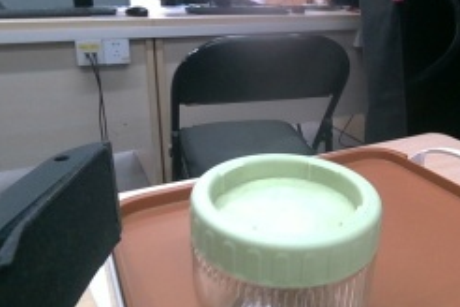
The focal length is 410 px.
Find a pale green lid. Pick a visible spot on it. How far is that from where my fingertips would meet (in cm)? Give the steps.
Where the fingertips would meet: pixel (308, 154), depth: about 11.4 cm
Pale green lid: pixel (285, 208), depth: about 17.4 cm
Forward = object depth - fingertip depth = 17.4 - 11.4 = 6.0 cm
Right of the fingertips: about -0.5 cm
Down from the fingertips: about 2.7 cm
Total distance = sqrt(forward^2 + right^2 + down^2) = sqrt(6.0^2 + (-0.5)^2 + 2.7^2) = 6.6 cm
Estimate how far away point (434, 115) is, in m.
1.605
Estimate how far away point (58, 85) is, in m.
1.337
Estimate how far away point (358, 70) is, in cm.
183.4
